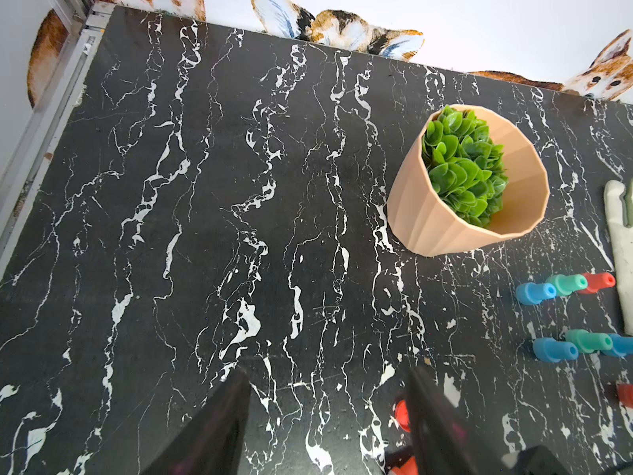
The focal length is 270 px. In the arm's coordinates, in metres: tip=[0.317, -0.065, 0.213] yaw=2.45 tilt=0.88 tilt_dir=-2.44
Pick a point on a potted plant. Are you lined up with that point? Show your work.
Potted plant: at (453, 211)
Where the gripper would land if lowered straight down: (292, 360)
Gap right in the picture ~ 0.135 m
Gap up in the picture ~ 0.119 m
Picture right, in the arm's axes = (cos(yaw), sin(yaw)) = (cos(2.45), sin(2.45)) = (-0.770, 0.638)
Picture up, in the arm's axes = (-sin(yaw), cos(yaw)) = (-0.638, -0.770)
Move = gap right * picture right + gap up * picture up = 0.135 * (-0.770, 0.638) + 0.119 * (-0.638, -0.770) = (-0.180, -0.005) m
New position = tip + move = (0.317, -0.065) + (-0.180, -0.005) = (0.137, -0.070) m
Distance to move = sqrt((-0.180)**2 + (-0.005)**2) = 0.180 m
Lined up (within 0.02 m)? 0.180 >= 0.02, so no
